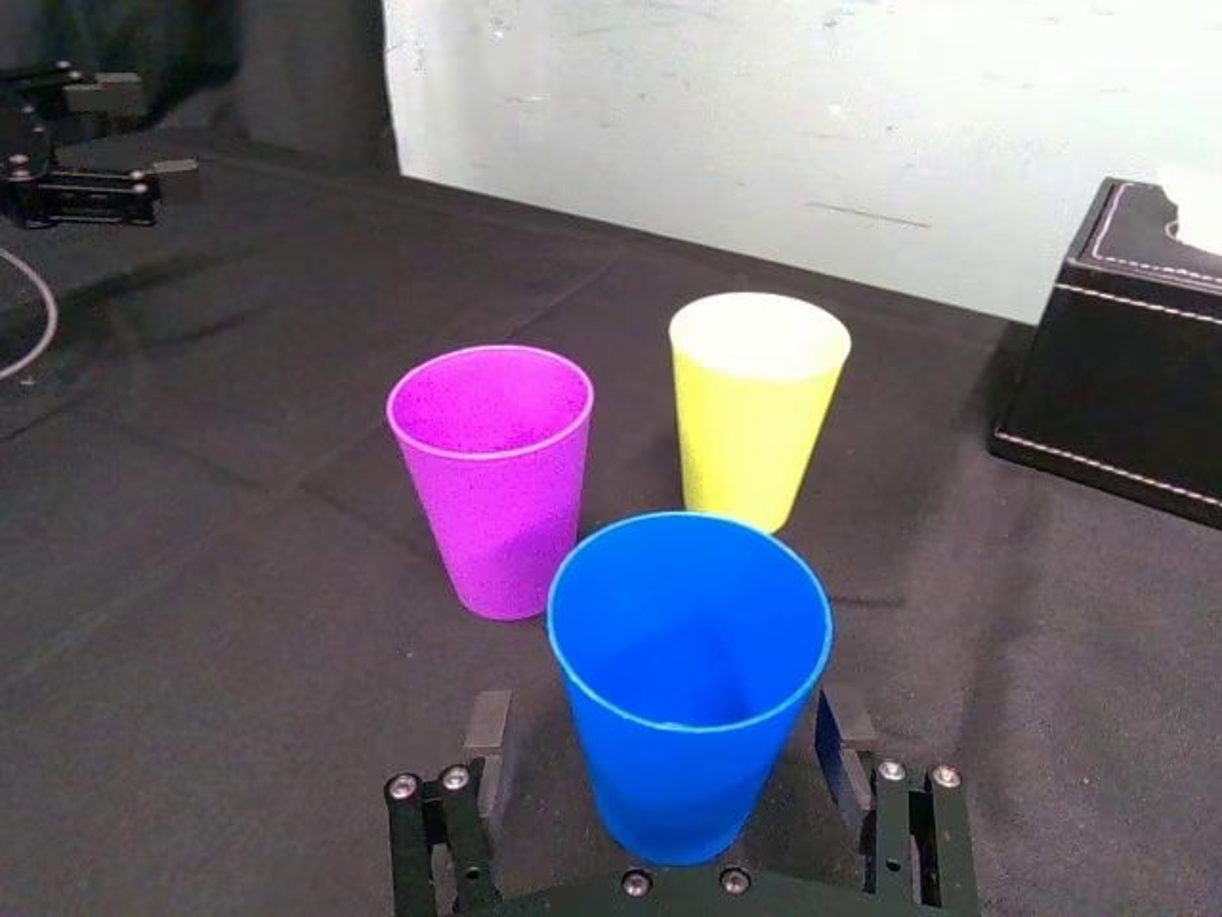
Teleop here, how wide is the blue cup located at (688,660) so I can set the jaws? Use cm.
6.0 cm
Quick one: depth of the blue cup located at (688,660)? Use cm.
22.0 cm
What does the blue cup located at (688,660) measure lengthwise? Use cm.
8.5 cm
